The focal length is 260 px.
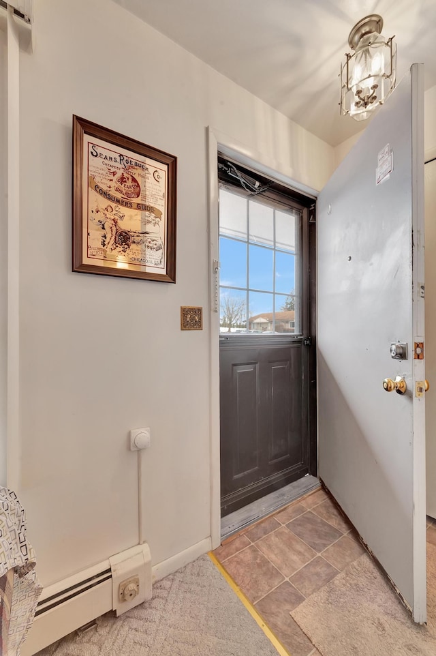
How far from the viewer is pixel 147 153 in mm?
1146

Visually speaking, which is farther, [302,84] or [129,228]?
[302,84]

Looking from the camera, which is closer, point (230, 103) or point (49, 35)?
point (49, 35)

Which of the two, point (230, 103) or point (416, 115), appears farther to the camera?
point (230, 103)

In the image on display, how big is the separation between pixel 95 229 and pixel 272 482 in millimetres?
1848

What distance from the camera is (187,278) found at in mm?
1274

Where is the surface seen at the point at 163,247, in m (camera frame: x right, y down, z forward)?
(-0.25, -0.37, 1.19)

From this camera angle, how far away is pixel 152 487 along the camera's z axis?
1.18 m

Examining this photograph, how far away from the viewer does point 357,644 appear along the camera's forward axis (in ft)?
3.06

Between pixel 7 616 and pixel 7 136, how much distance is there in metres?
1.34

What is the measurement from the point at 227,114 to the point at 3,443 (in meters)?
1.79

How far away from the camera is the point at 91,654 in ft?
2.95

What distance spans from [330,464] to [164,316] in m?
1.45

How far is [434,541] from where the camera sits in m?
1.39

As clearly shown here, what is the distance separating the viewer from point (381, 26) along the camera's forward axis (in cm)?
110

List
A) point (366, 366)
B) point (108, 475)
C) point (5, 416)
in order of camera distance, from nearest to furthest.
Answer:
point (5, 416) < point (108, 475) < point (366, 366)

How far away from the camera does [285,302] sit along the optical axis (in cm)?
188

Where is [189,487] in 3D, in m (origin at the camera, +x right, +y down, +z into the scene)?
(-0.14, 0.78, 1.28)

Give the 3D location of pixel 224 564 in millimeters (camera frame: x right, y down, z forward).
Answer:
(31, 1152, 1268)

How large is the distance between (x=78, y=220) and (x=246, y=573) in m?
1.71

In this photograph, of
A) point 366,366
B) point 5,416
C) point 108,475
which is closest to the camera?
point 5,416

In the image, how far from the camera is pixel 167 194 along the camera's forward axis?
1.20 m

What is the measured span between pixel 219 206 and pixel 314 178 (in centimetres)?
77
